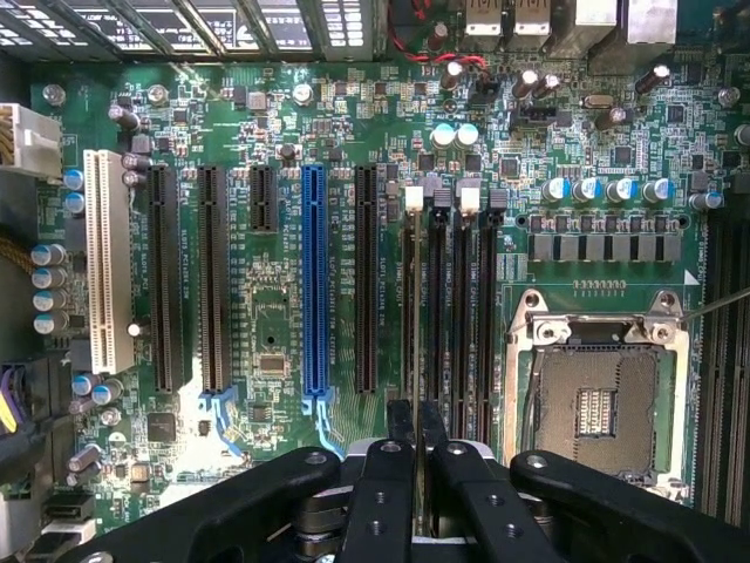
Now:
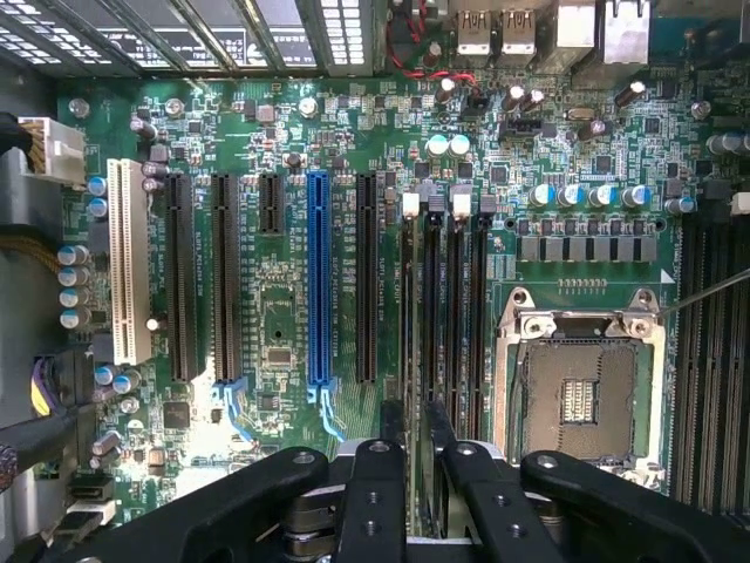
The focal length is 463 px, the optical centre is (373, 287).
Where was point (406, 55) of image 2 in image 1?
[408, 37]
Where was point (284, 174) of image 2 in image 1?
[276, 166]
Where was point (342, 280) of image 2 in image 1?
[340, 282]
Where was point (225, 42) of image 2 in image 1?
[213, 24]
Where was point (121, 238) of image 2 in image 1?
[99, 236]
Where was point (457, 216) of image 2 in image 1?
[465, 212]
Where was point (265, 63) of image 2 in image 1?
[256, 47]
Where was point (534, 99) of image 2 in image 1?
[549, 84]
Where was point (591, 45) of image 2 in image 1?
[612, 23]
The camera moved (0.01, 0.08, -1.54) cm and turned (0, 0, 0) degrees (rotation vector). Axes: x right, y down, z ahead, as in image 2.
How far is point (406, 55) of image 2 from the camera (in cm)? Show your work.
Same point in image 1: (408, 37)
Lens distortion: small
With the camera's turn undone = (408, 37) rotated by (0, 0, 0) degrees = (408, 37)
Shift in y = 37 - 55 = -18 px
Pixels from centre = 37 - 287 = -250 px
Depth = (focal length * move down - pixels from centre * move ahead) / shift = (463 * 0.08 - (-250) * (-1.54)) / (-18) = (37.04 - 385) / (-18) = -347.96 / (-18) = 19.3 cm
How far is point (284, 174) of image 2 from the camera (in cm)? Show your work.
Same point in image 1: (276, 166)
Lens distortion: small
With the camera's turn undone = (276, 166) rotated by (0, 0, 0) degrees = (276, 166)
Shift in x = 276 - 284 = -8 px, too small to triangulate
Depth by eye: about 19.9 cm
